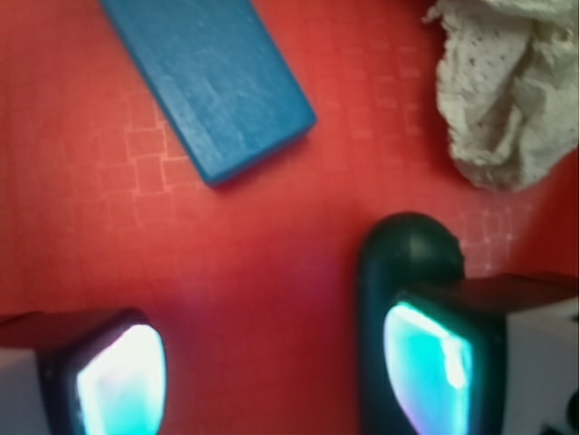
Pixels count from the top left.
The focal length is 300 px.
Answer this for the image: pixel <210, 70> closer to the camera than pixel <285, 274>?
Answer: Yes.
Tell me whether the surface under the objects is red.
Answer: Yes, the surface is red.
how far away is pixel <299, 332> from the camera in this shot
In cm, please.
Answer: Approximately 8.5 centimetres.
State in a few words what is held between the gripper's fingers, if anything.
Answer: Nothing between the fingers
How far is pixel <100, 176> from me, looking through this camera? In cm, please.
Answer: Approximately 7.8 centimetres.
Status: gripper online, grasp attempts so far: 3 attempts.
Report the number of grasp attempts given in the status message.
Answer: There have been 3 grasp attempts so far.
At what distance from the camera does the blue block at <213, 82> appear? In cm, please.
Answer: Approximately 6.4 centimetres.
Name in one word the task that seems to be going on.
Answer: Picking
